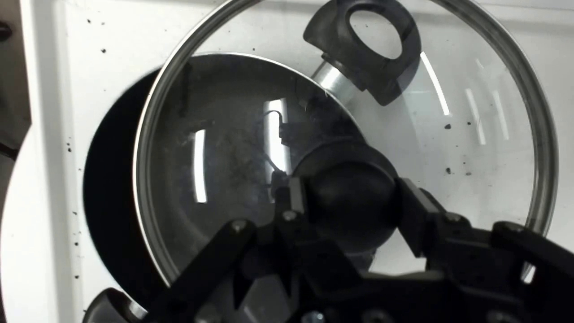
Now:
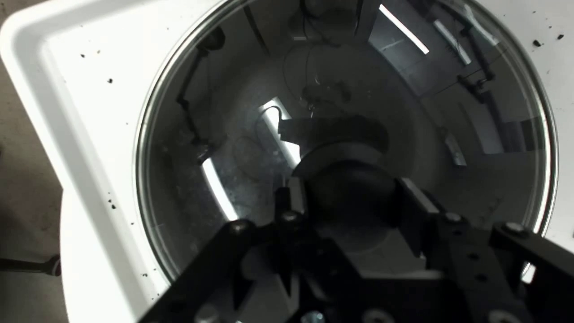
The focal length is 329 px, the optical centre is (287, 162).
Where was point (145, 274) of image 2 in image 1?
[75, 212]
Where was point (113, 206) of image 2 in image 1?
[69, 149]
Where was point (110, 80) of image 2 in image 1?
[104, 51]
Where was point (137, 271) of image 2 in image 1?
[69, 209]
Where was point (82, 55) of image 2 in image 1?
[89, 21]
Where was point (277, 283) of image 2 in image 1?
on the gripper
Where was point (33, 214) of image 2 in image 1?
[20, 101]
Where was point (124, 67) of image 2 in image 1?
[119, 44]
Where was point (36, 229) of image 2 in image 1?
[18, 116]
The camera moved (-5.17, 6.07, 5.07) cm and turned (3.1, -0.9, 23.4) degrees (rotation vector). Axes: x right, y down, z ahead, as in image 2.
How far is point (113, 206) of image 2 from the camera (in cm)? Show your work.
Same point in image 1: (69, 149)
Lens distortion: small
Without the rotation = (69, 149) rotated by (-3.1, 0.9, -23.4) degrees = (91, 253)
Shift in y = 253 - 206 = 47 px
Pixels from centre = 253 - 162 = 91 px
Depth = (focal length * move down - pixels from centre * move ahead) / shift = (329 * 6.07 - 91 * 5.07) / 47 = (1997.03 - 461.37) / 47 = 1535.66 / 47 = 32.7 cm
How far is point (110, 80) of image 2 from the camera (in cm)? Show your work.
Same point in image 1: (104, 51)
Lens distortion: small
Without the rotation = (104, 51) rotated by (-3.1, 0.9, -23.4) degrees = (88, 150)
Shift in y = 150 - 80 = 70 px
Pixels from centre = 150 - 162 = -12 px
Depth = (focal length * move down - pixels from centre * move ahead) / shift = (329 * 6.07 - (-12) * 5.07) / 70 = (1997.03 - (-60.84)) / 70 = 2057.87 / 70 = 29.4 cm
